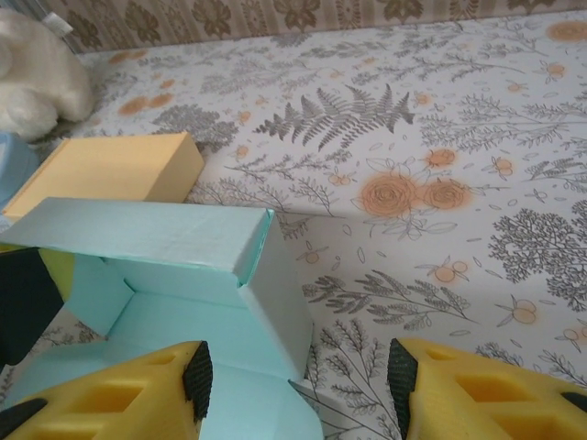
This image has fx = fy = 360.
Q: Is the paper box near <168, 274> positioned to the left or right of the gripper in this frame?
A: left
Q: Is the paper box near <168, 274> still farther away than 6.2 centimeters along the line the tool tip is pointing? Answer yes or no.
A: Yes.
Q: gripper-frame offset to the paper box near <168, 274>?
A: 8.3 centimeters to the left, 5.9 centimeters down, 12.7 centimeters forward.
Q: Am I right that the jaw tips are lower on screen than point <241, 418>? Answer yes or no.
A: No.
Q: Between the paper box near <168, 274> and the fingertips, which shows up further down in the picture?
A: The fingertips.
